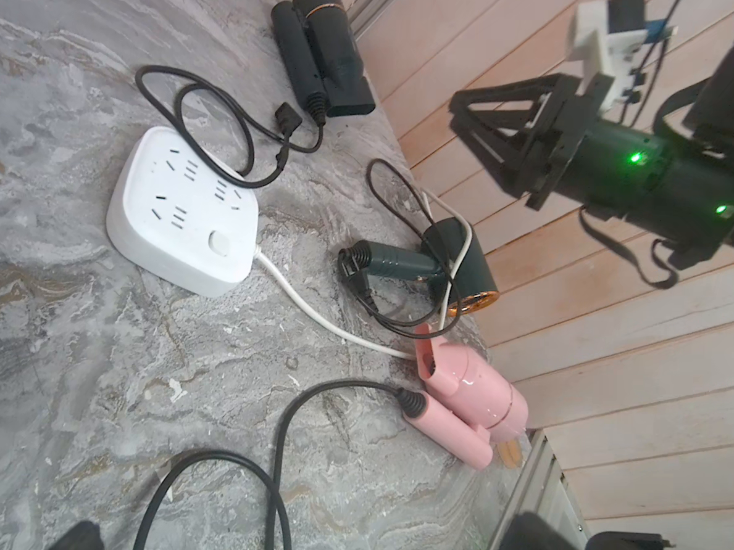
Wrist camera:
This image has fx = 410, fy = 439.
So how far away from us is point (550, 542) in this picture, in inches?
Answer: Approximately 3.3 inches
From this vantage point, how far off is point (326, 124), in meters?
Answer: Approximately 0.526 meters
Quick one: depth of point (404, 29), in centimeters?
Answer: Approximately 72.7 centimeters
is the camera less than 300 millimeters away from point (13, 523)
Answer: Yes
